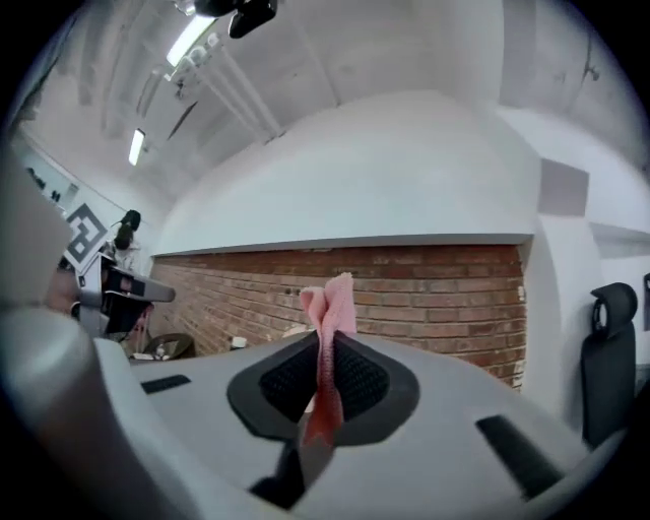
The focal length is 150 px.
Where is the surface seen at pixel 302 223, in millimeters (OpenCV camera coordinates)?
(-116, -150, 742)

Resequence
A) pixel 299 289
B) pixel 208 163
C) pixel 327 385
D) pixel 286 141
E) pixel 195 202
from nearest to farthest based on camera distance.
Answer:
pixel 327 385 < pixel 299 289 < pixel 286 141 < pixel 195 202 < pixel 208 163

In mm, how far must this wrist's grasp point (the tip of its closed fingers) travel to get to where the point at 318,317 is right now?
7

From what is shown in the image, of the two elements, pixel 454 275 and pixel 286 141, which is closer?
pixel 454 275

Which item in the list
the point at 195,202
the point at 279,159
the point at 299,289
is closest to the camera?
the point at 299,289

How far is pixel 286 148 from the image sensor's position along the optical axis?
3.906ft

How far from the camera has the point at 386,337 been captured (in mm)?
537

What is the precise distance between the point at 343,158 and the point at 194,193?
277.8 centimetres

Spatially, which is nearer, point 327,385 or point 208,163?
point 327,385

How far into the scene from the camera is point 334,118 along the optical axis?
113.3cm

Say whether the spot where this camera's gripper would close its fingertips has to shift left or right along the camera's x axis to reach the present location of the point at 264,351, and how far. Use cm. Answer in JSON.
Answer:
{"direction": "left", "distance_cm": 2.5}

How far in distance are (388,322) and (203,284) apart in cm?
147.4

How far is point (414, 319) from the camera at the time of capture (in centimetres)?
52.4

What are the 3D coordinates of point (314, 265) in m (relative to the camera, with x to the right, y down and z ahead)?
(-0.059, 0.059, 0.789)

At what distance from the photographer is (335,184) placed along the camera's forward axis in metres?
0.762

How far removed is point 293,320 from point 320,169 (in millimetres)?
874

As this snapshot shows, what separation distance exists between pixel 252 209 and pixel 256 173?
499 millimetres

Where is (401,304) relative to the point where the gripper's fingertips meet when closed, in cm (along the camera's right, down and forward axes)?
(31.5, 14.9, 45.9)

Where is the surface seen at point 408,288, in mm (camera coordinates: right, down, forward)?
(343, 143, 577)

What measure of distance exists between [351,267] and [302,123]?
1.691 meters

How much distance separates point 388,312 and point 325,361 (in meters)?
0.566

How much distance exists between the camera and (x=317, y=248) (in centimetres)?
81.9

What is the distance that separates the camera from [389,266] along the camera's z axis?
2.110 feet

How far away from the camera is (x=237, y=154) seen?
6.047 feet

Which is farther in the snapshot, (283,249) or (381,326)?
(283,249)

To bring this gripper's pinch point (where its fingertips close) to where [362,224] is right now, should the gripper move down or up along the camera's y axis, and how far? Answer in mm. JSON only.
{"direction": "up", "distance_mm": 174}

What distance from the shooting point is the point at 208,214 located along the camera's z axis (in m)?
1.335
